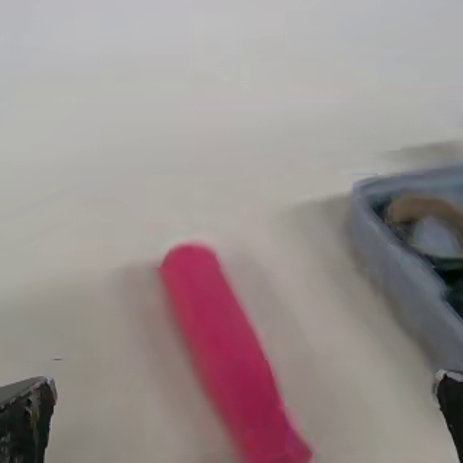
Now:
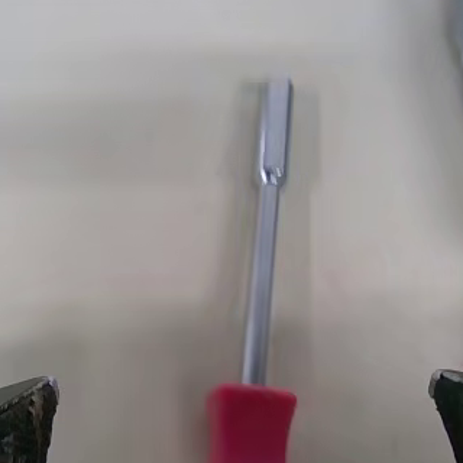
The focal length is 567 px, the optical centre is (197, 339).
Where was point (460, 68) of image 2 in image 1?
[382, 293]
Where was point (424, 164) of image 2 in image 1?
[392, 375]
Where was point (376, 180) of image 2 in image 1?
[364, 399]
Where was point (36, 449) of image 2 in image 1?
on the gripper
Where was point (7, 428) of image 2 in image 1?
on the gripper
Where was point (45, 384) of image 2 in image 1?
on the gripper
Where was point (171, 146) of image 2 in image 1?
[198, 420]
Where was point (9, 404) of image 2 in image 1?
on the gripper
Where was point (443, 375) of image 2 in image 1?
on the gripper
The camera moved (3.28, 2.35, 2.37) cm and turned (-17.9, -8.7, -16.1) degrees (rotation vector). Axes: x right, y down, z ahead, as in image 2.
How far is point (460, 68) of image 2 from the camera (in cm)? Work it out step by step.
In image 1: (382, 293)
Lens distortion: too large to triangulate
Estimated depth ≈ 15.8 cm
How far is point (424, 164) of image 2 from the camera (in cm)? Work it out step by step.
In image 1: (392, 375)
Lens distortion: small
Corrected for the turn = (392, 375) rotated by (17.9, 8.7, 16.1) degrees = (504, 264)
Shift in y = 264 − 164 = 100 px
Pixels from centre = 264 − 339 = -75 px
Depth = (focal length × move down − pixels from centre × move ahead) ÷ shift = (567 × 2.35 − (-75) × 2.37) ÷ 100 = (1332.45 − (-177.75)) ÷ 100 = 1510.2 ÷ 100 = 15.1 cm
